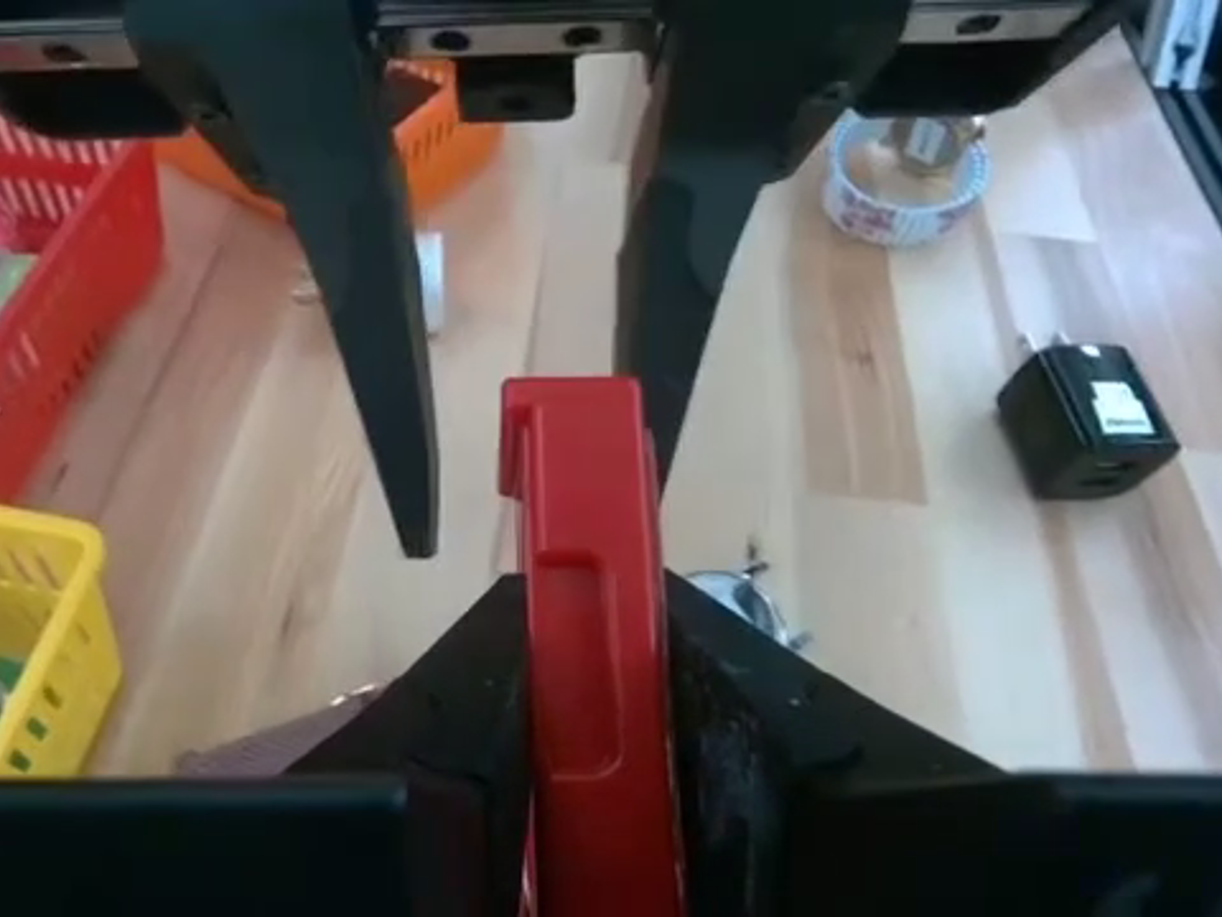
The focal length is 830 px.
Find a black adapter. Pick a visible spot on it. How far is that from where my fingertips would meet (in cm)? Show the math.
Where the fingertips would meet: pixel (591, 611), depth: about 11.0 cm
Black adapter: pixel (1078, 408), depth: about 24.2 cm
Forward = object depth - fingertip depth = 24.2 - 11.0 = 13.2 cm
Right of the fingertips: about 15.7 cm
Down from the fingertips: about -3.6 cm
Total distance = sqrt(forward^2 + right^2 + down^2) = sqrt(13.2^2 + 15.7^2 + (-3.6)^2) = 20.8 cm
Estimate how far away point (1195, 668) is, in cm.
23.1
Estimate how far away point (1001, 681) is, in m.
0.227
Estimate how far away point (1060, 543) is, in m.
0.252
